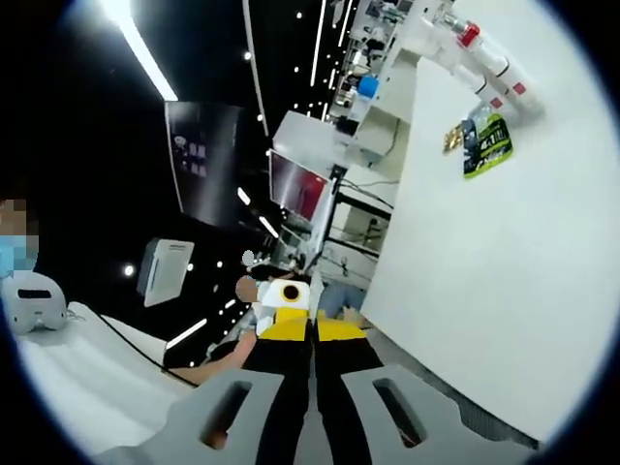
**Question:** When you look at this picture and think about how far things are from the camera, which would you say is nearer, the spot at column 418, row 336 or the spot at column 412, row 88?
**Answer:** the spot at column 418, row 336

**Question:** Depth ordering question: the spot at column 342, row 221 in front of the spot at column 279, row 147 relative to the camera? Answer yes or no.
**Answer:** yes

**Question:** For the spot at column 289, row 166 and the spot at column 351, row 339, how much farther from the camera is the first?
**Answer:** roughly 0.59 m

